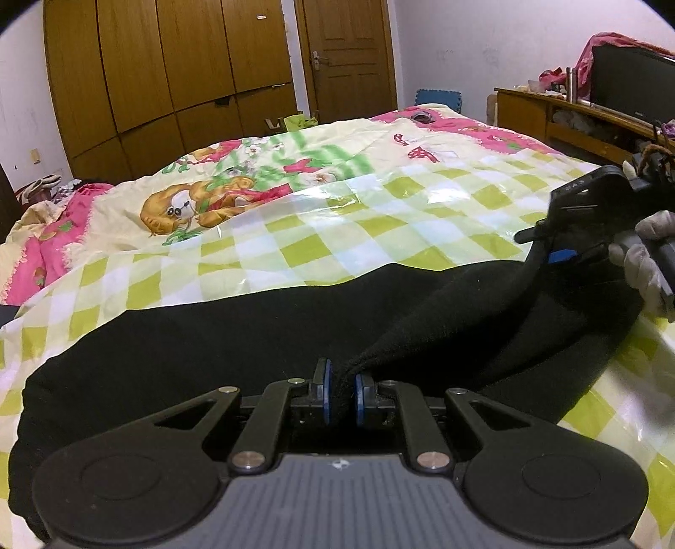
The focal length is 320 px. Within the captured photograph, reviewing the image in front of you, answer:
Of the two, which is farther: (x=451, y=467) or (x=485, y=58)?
(x=485, y=58)

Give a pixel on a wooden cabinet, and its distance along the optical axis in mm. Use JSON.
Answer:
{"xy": [570, 123], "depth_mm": 1008}

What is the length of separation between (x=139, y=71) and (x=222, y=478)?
227.1 centimetres

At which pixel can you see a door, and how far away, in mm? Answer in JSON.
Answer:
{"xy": [346, 55], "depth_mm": 2178}

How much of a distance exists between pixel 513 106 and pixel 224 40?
70.20 inches

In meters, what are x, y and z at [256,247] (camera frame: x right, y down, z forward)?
(-0.115, -0.066, 0.428)

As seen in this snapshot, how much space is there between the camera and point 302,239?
42.6 cm

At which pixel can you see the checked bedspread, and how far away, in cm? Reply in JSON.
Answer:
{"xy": [338, 228], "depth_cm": 42.9}

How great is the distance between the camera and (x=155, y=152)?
165.2 cm

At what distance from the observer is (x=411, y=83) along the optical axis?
239.6 centimetres

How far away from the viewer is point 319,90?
2.29 m

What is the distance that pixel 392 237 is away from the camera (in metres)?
0.39

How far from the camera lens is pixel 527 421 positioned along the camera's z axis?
2.81 inches

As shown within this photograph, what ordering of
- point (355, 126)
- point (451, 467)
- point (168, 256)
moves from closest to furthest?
point (451, 467) → point (168, 256) → point (355, 126)

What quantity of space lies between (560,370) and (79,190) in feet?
4.45

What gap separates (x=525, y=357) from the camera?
19.2cm

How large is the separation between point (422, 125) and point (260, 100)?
136.8 cm

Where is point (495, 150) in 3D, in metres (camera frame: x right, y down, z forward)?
(0.414, -0.378, 0.684)

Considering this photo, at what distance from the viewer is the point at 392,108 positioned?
2604mm

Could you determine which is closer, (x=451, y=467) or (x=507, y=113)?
(x=451, y=467)
